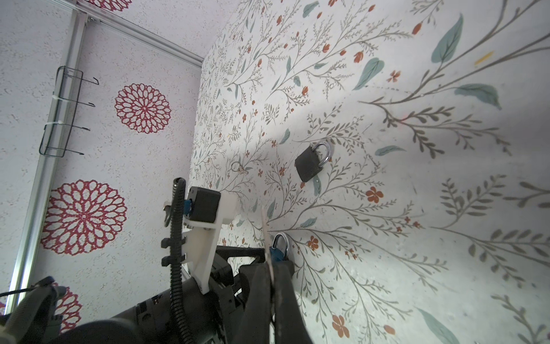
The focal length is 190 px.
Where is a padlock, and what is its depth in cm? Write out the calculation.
Location: (308, 162)
Opposite edges: (305, 150), (322, 168)
Span in the image = sqrt((322 - 305)**2 + (168 - 150)**2) = 25 px
Real span ~ 3.0 cm
Distance from the camera = focal length * real span / span in the image = 190 * 3.0 / 25 = 22.8 cm
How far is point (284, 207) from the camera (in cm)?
27.2
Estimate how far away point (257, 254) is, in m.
0.275
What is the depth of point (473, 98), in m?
0.132
